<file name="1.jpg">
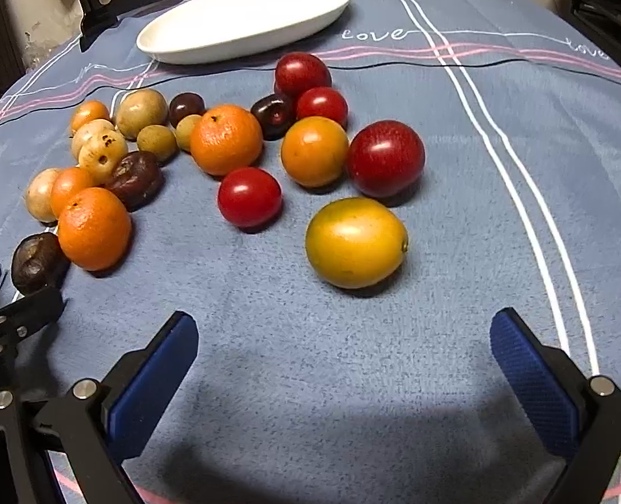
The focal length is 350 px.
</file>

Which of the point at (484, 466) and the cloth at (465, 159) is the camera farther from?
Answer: The cloth at (465, 159)
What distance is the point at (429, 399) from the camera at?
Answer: 12.0 cm
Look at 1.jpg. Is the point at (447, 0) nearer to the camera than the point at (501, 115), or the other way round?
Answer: The point at (501, 115)
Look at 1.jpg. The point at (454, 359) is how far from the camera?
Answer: 12.7 cm
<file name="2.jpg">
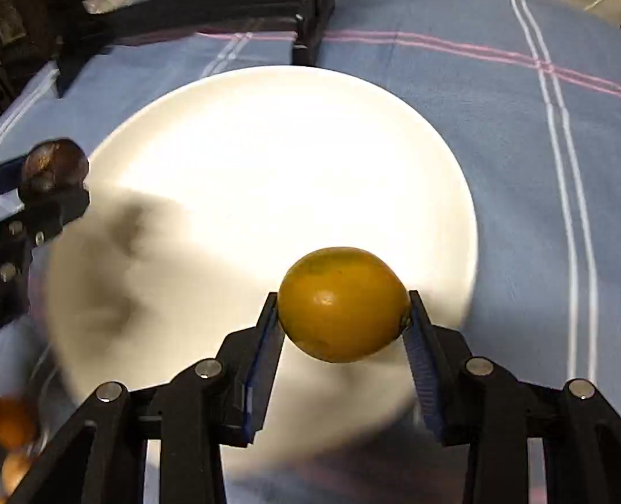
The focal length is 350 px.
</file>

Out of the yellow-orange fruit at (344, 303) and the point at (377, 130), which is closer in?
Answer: The yellow-orange fruit at (344, 303)
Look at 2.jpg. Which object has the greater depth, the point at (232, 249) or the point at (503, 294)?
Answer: The point at (232, 249)
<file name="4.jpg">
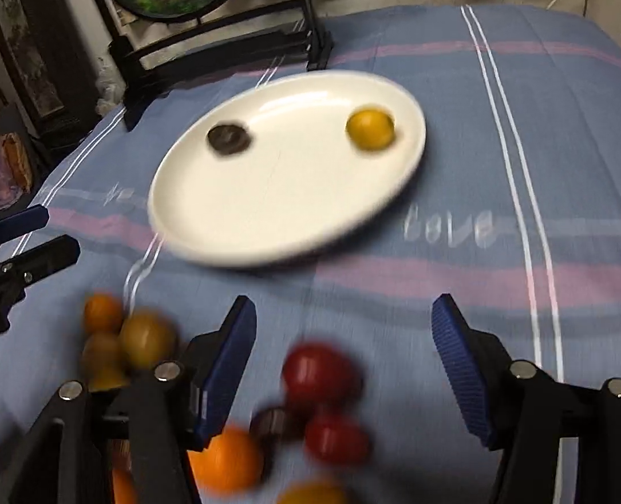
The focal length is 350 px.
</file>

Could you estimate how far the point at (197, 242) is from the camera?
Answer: 27.7 cm
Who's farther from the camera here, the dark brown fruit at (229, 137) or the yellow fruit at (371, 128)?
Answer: The dark brown fruit
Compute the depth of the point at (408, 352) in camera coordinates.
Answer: 19.0 cm
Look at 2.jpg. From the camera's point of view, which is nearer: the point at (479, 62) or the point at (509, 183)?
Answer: The point at (509, 183)
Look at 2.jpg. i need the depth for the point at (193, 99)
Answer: 24.0 cm
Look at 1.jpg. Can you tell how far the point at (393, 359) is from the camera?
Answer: 13.3 cm
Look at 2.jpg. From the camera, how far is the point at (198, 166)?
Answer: 23.2 cm
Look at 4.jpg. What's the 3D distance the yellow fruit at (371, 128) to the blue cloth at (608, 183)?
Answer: 20.0 cm
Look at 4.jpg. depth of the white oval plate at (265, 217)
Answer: 28.4 cm
